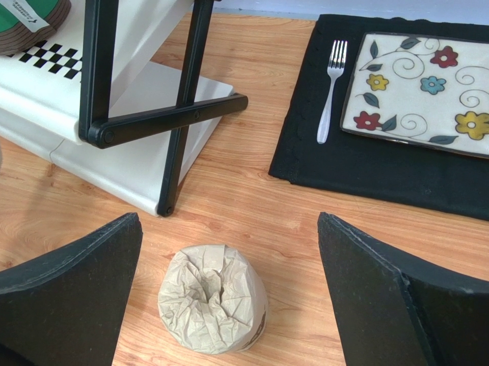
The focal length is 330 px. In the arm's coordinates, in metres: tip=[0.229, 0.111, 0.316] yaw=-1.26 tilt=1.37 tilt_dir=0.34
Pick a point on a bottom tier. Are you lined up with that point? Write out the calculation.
Bottom tier: pixel (121, 168)
Where the gripper would land, going straight down: (263, 295)
Gap right in the picture ≈ -0.217 m
Gap up in the picture ≈ 0.204 m
Picture right, in the arm's axes = (cos(yaw), sin(yaw)) = (cos(-1.26), sin(-1.26)) = (0.306, -0.952)
Picture up, in the arm's axes = (-sin(yaw), cos(yaw)) = (0.952, 0.306)
Move = gap right × picture right + gap up × picture up = -0.217 × (0.306, -0.952) + 0.204 × (0.952, 0.306) = (0.128, 0.269) m
Target = tip + move = (0.229, 0.111) + (0.128, 0.269) = (0.357, 0.380) m
Distance to move = √(0.128² + 0.269²) = 0.298 m
Lined up (within 0.02 m)? 0.298 ≥ 0.02, so no
